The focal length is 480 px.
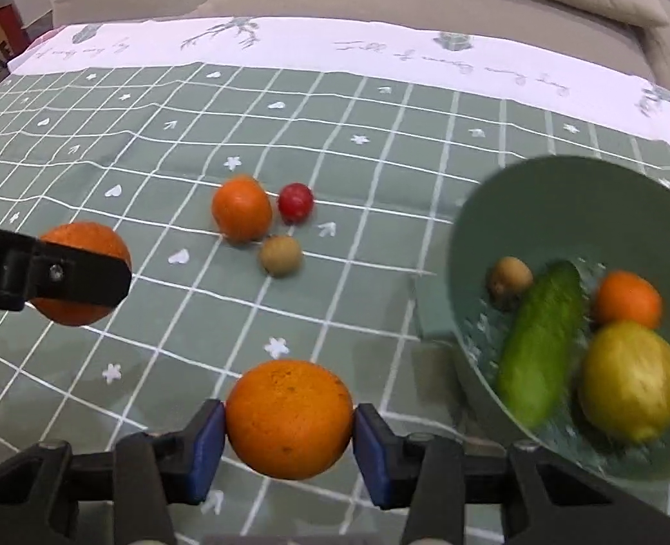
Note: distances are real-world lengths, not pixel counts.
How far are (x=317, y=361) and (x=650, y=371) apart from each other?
0.606ft

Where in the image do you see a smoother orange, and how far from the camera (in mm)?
[290, 420], 119 mm

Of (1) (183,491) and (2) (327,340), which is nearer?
(1) (183,491)

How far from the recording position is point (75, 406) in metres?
0.260

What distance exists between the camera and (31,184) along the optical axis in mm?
404

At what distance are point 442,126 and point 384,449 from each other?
362 millimetres

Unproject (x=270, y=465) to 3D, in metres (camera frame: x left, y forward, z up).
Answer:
(0.016, 0.118, -0.050)

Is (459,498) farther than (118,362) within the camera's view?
No

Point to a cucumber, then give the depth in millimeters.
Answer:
(540, 346), 207 millimeters

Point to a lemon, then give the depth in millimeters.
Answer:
(630,381), 201 millimeters

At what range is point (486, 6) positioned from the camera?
0.588m

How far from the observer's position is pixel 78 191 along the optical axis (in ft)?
1.250

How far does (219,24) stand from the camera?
595 millimetres

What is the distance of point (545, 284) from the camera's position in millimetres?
255

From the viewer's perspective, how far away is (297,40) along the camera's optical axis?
0.541 metres

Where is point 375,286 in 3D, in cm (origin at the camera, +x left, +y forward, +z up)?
(-2.6, 30.7, -0.9)

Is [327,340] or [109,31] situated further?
[109,31]

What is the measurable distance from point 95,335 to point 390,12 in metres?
0.545

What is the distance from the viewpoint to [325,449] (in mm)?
120

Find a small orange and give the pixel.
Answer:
(627, 300)

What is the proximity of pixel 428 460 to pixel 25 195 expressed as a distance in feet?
1.491
